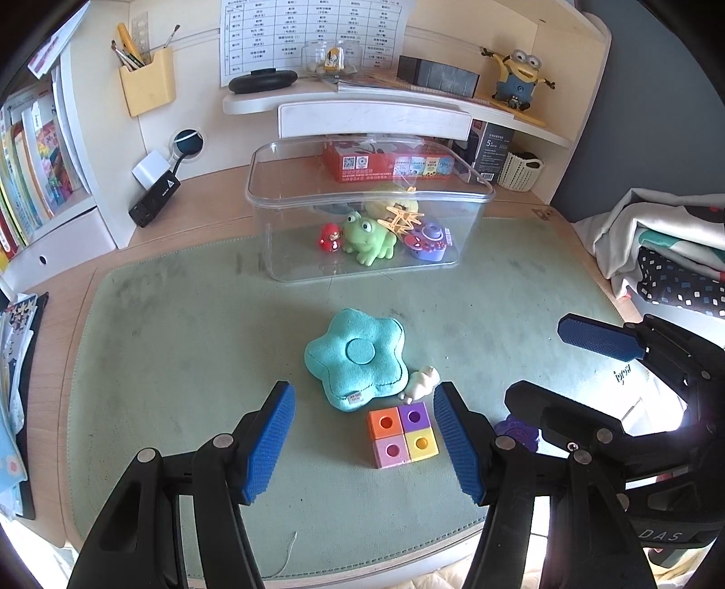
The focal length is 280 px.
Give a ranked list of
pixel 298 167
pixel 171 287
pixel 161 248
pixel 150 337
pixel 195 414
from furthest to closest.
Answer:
pixel 298 167 > pixel 161 248 > pixel 171 287 > pixel 150 337 > pixel 195 414

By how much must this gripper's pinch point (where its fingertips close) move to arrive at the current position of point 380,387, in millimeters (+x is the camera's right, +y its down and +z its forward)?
(12, 16, 59)

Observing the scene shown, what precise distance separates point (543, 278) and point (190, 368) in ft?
1.366

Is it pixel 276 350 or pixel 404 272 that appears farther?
pixel 404 272

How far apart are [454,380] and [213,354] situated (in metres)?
0.207

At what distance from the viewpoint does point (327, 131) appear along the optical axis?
25.6 centimetres

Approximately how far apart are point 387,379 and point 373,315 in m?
0.078

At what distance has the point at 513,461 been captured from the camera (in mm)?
65

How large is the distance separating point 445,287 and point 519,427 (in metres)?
0.163

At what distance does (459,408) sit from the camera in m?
0.096

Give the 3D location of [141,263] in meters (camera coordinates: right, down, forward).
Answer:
(-0.282, -0.065, 0.269)

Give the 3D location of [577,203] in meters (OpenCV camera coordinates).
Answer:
(0.439, -0.228, 0.414)

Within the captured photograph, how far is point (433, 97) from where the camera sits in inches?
10.07

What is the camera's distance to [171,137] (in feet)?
1.054

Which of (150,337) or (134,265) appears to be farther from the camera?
(134,265)

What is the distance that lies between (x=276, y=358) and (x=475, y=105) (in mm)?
386

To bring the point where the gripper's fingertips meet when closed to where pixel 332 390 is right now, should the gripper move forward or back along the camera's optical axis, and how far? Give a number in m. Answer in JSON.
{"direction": "forward", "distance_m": 0.054}

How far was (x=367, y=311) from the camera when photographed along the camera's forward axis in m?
0.256

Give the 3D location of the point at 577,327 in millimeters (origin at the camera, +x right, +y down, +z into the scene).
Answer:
(127, 7, 130)

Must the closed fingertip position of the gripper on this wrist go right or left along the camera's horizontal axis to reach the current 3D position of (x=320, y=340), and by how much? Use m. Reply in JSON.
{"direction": "left", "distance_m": 0.032}

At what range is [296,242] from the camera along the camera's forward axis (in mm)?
229

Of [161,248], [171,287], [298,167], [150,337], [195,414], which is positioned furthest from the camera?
[298,167]

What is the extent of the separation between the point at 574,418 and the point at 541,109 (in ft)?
2.007

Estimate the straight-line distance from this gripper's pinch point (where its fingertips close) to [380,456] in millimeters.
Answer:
67

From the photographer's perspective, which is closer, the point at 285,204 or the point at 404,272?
the point at 285,204

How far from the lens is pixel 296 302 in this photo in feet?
0.837

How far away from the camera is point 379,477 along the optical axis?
17.2 cm
